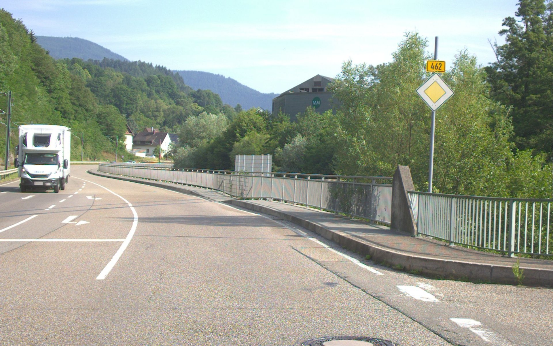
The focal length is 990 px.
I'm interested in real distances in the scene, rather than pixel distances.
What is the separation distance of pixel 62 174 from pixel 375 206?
31.3m

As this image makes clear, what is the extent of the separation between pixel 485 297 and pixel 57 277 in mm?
6011

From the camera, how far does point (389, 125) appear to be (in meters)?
26.5

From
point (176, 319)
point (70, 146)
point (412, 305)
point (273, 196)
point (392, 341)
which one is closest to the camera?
point (392, 341)

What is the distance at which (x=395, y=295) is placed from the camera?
12.5 meters

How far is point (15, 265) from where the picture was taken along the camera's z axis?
52.3 feet

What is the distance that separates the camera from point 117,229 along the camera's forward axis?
25.7 meters

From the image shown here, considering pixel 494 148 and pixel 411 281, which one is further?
pixel 494 148

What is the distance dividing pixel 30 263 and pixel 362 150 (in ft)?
36.7

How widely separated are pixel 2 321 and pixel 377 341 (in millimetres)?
3858

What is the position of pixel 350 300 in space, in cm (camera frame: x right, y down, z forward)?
(91, 157, 1191)

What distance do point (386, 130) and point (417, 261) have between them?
38.1 ft

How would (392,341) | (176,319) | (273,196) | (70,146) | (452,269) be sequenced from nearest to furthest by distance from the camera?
1. (392,341)
2. (176,319)
3. (452,269)
4. (273,196)
5. (70,146)

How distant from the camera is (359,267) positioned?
16258 millimetres

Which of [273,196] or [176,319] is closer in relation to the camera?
[176,319]

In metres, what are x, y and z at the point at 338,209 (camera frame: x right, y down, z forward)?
(1.97, 1.23, 30.52)

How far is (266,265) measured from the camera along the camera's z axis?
16.2 m

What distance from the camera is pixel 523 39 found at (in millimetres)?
79847

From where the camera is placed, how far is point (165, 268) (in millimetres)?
15632

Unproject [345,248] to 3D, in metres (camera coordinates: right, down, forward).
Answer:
(1.43, 1.58, 20.03)

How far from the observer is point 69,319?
1002cm

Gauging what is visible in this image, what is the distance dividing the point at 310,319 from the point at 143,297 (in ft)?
8.46
